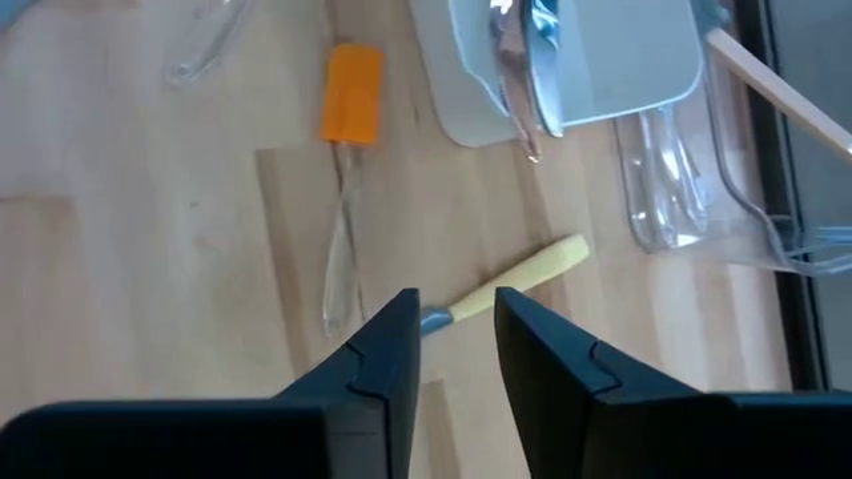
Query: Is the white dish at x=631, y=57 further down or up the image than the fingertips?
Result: The white dish at x=631, y=57 is further up in the image.
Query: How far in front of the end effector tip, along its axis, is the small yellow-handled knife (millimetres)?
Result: 175 millimetres from the fingertips.
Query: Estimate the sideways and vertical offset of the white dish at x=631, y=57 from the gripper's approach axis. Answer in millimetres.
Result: Go 122 millimetres right and 66 millimetres up.
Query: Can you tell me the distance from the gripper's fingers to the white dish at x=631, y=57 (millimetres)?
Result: roughly 247 millimetres
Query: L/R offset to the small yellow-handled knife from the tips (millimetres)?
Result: Best guess: 83 millimetres right.
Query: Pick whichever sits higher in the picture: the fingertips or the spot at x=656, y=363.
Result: The fingertips are higher in the picture.
